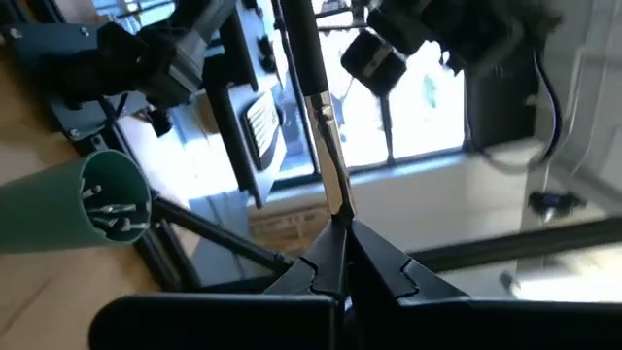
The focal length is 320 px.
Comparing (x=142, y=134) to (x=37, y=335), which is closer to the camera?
(x=37, y=335)

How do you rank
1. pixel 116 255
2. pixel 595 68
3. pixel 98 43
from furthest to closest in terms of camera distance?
pixel 595 68
pixel 116 255
pixel 98 43

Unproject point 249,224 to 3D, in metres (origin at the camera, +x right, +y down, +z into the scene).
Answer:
(-0.721, 0.511, 3.509)

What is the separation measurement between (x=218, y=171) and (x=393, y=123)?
1.78m

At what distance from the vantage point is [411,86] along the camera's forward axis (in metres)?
3.08

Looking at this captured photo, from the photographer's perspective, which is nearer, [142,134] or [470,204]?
[142,134]

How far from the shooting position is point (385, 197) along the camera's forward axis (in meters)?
3.23

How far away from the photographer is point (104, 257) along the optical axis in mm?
395

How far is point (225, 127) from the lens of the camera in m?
0.83

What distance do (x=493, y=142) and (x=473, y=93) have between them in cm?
52.0

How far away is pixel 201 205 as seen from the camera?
2.48 m

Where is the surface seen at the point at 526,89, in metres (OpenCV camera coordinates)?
(1.937, -0.806, 2.843)

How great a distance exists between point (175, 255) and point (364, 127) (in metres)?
2.94

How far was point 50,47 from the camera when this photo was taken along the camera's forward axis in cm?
34.7

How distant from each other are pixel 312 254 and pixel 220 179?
9.453ft

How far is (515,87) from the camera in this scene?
2.84 meters

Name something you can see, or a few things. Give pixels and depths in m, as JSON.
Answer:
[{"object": "metal ferrule", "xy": [338, 198], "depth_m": 0.104}, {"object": "cup", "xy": [97, 198], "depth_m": 0.290}]

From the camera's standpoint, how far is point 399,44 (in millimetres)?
269
